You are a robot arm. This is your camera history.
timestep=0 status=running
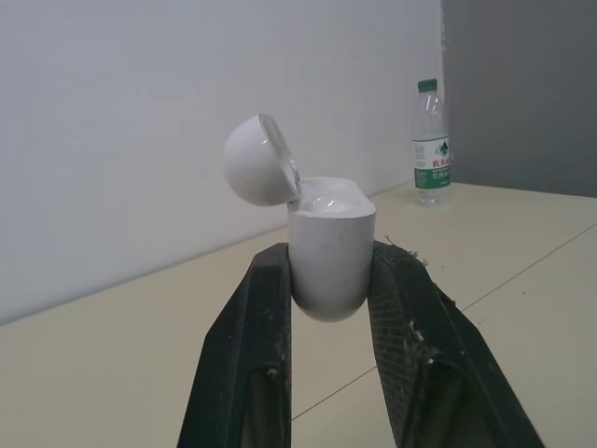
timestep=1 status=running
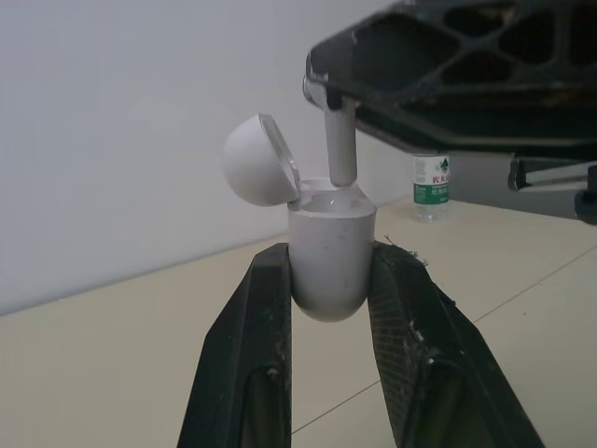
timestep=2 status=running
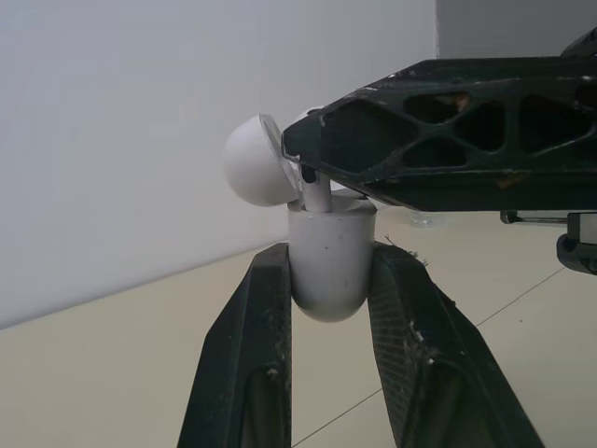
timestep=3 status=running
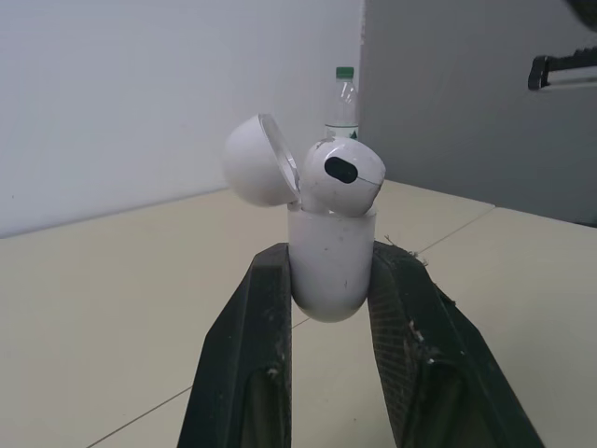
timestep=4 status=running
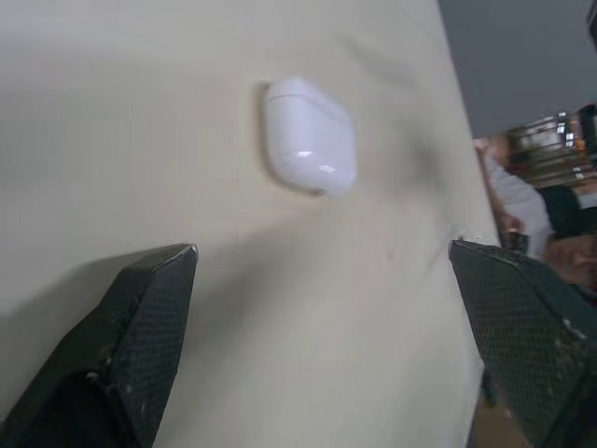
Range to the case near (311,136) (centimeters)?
12.6 cm.
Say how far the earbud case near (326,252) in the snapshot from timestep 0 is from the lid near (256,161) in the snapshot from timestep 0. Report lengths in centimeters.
2.5 cm.
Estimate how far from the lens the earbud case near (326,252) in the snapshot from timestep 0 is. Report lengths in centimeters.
8.1 cm.
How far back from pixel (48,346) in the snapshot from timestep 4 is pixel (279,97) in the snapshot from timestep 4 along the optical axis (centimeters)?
5.5 cm.
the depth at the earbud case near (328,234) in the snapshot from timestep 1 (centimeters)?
7.9 cm.
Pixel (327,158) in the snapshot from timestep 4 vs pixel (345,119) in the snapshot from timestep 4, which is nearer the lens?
Pixel (327,158) in the snapshot from timestep 4.
